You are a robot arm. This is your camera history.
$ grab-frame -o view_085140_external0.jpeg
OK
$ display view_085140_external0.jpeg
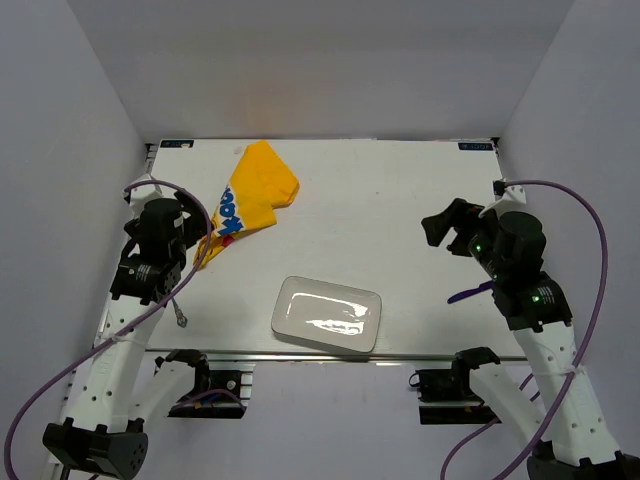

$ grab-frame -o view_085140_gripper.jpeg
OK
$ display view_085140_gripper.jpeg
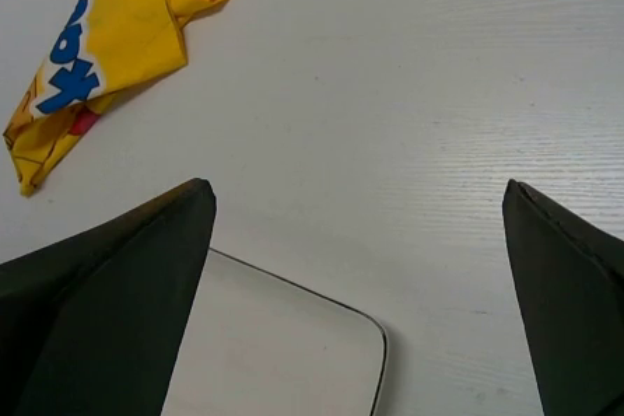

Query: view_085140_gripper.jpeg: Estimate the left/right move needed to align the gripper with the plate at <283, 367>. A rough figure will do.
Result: 3 inches to the left
